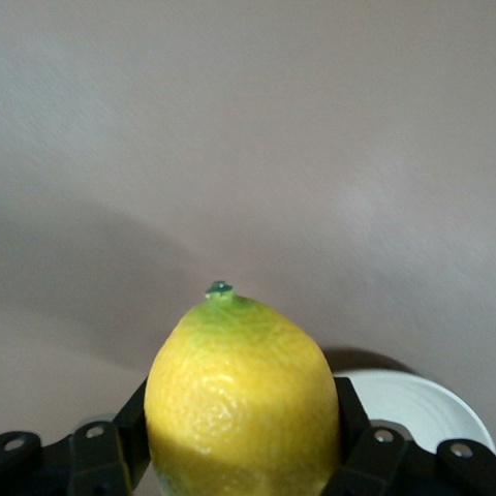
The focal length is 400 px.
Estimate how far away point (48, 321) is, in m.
0.221
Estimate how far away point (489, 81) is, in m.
0.241
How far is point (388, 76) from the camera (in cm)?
23.0
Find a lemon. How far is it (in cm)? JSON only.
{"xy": [241, 405], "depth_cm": 10.5}
